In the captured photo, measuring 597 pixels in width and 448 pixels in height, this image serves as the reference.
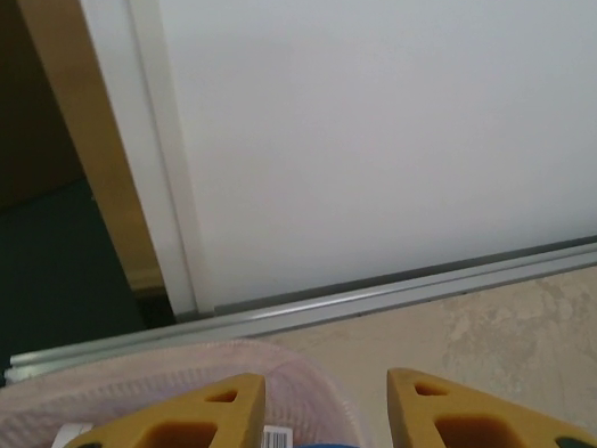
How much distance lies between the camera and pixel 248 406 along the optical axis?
74 mm

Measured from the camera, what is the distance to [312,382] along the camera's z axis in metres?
0.274

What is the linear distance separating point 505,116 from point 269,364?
477mm

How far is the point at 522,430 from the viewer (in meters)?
0.062

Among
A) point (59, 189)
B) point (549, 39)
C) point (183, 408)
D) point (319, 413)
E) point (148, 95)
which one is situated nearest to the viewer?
point (183, 408)

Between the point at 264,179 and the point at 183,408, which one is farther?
the point at 264,179

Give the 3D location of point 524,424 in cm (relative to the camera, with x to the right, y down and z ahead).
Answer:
(3.4, 3.0, 6.4)

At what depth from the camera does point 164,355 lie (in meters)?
0.275

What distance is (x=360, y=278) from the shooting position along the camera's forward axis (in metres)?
0.759

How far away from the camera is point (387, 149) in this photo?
0.572 meters

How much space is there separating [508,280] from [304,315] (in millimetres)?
339

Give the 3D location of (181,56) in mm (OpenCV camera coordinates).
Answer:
(-114, -163, 437)

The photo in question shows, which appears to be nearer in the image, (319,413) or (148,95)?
(319,413)

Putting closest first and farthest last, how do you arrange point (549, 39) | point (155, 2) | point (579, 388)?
1. point (155, 2)
2. point (549, 39)
3. point (579, 388)

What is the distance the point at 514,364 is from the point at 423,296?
156 mm

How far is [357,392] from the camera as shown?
56.6cm

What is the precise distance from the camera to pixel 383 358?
0.601 meters

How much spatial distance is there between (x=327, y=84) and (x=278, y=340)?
346 mm

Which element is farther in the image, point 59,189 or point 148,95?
point 59,189

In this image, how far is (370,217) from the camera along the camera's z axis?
0.657m

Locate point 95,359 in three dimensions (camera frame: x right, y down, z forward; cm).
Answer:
(-27.1, 18.1, 60.0)

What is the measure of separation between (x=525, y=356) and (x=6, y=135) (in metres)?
1.752

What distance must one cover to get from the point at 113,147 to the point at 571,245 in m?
0.818
